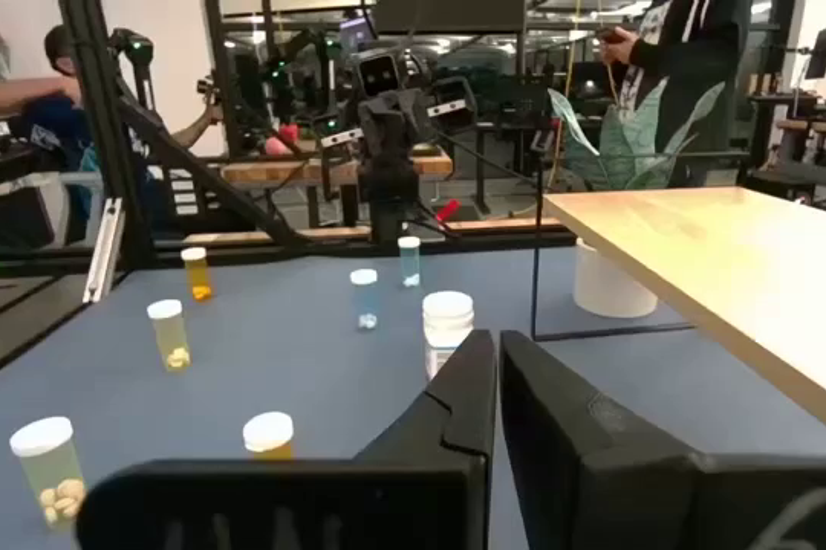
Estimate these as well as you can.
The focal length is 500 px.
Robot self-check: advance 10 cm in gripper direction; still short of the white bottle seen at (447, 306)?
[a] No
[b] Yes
b
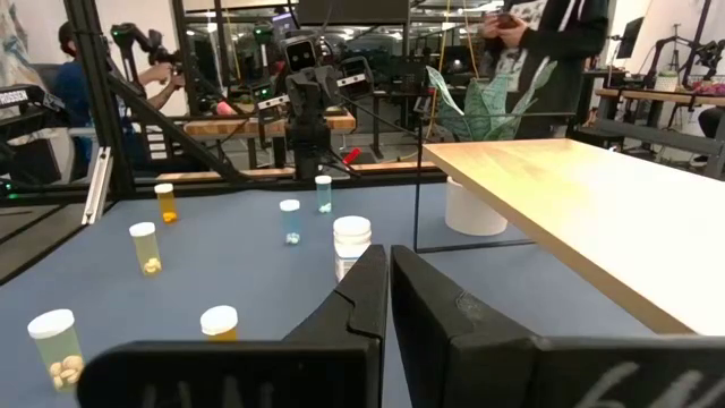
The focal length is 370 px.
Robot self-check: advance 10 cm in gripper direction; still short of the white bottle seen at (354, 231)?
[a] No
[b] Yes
b
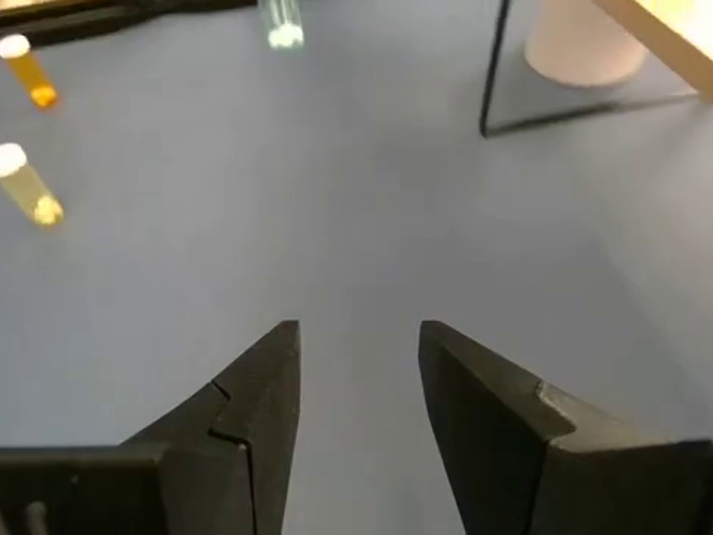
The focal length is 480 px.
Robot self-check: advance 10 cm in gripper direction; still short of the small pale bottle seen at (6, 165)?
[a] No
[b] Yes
b
